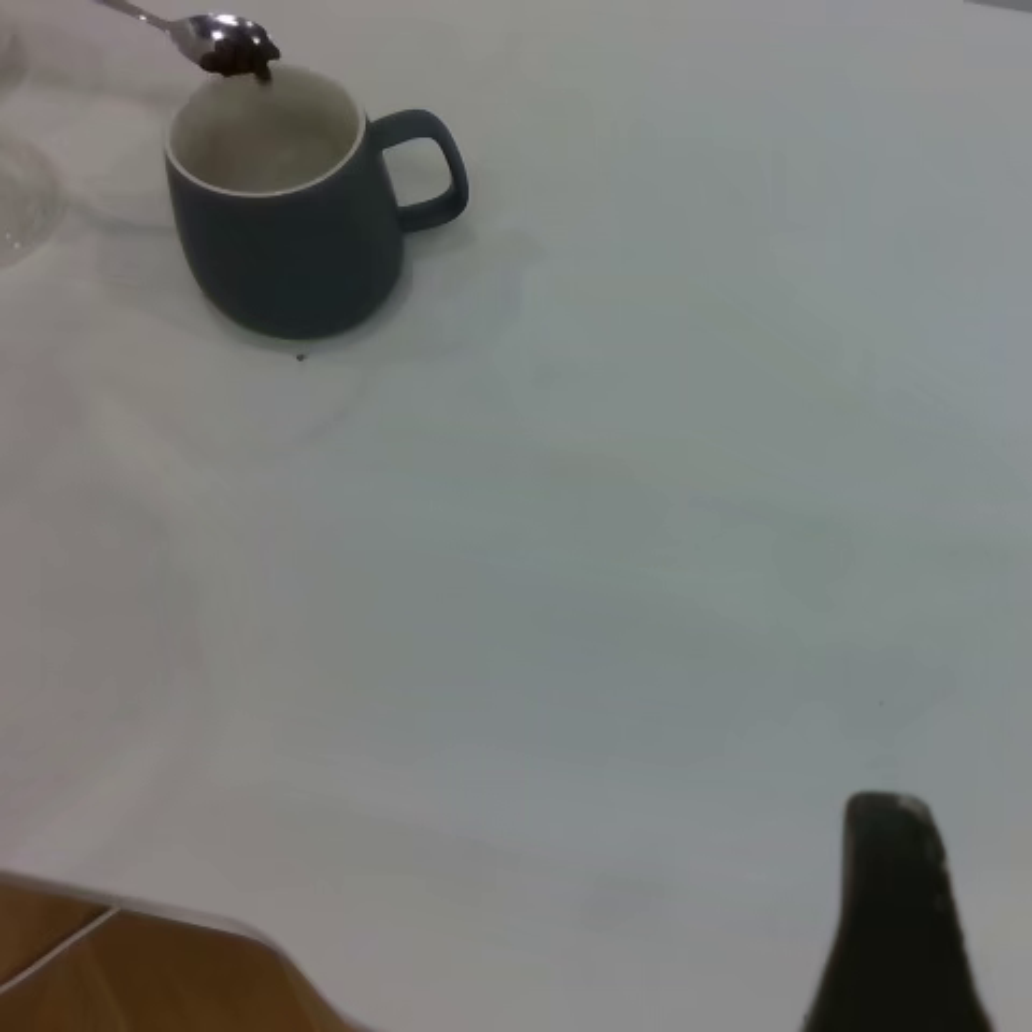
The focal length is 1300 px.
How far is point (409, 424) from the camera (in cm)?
57.0
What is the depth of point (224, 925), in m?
0.46
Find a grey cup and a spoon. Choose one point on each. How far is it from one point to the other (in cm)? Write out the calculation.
Grey cup: at (293, 224), depth ≈ 53.2 cm
Spoon: at (226, 44), depth ≈ 54.9 cm
Difference in the image plane ≈ 8.5 cm
Depth difference = 54.9 - 53.2 = 1.7 cm
Total distance = √(difference in the image plane² + depth difference²) = √(8.5² + 1.7²) = 8.7 cm
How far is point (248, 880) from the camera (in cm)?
46.5
